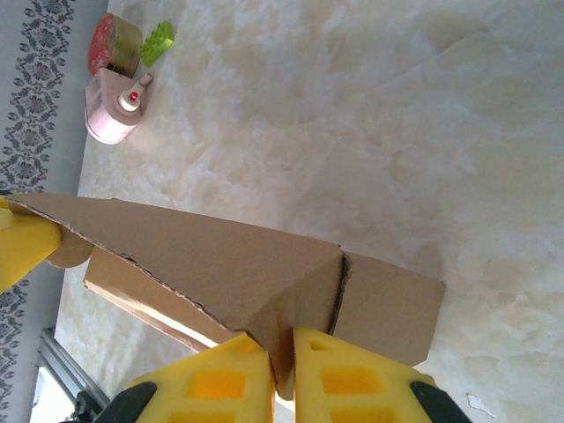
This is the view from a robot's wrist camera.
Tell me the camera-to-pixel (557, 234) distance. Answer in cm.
about 19.2cm

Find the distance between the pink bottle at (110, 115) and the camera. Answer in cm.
about 46.2cm

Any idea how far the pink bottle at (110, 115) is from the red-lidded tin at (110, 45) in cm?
about 12.3cm

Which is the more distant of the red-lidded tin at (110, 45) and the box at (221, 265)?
the red-lidded tin

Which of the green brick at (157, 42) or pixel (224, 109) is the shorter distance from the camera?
pixel (224, 109)

